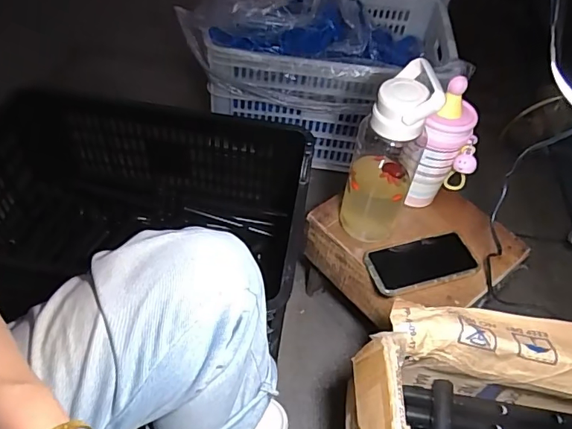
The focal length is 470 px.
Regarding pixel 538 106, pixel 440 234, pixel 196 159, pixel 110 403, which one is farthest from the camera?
pixel 538 106

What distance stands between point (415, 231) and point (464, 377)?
0.818 feet

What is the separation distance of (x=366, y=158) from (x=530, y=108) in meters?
0.64

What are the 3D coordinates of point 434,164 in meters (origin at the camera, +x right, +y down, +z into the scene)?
(0.222, -0.075, 0.718)

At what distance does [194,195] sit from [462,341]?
1.963 ft

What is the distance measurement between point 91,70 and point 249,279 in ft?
4.71

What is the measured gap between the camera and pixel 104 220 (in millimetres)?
851

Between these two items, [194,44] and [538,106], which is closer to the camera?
[194,44]

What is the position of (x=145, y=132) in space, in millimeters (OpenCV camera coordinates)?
(-248, -146, 821)

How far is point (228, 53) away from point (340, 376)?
25.80 inches

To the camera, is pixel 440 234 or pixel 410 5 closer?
pixel 440 234

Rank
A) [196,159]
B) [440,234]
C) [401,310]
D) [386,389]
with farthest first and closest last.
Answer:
[196,159] → [440,234] → [401,310] → [386,389]

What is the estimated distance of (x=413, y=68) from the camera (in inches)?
23.35

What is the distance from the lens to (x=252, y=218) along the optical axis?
0.95 m

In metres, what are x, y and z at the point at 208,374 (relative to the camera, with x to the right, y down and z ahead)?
(-0.078, 0.159, 0.465)

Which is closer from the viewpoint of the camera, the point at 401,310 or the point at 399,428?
the point at 399,428

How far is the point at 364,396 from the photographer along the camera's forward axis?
1.668 feet

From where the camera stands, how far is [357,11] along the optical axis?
115.1cm

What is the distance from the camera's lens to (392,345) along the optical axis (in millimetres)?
503

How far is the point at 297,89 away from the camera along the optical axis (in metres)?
0.99

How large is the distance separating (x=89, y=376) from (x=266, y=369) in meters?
0.23

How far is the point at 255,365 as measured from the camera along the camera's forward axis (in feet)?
1.85

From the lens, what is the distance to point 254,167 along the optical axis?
86.8cm
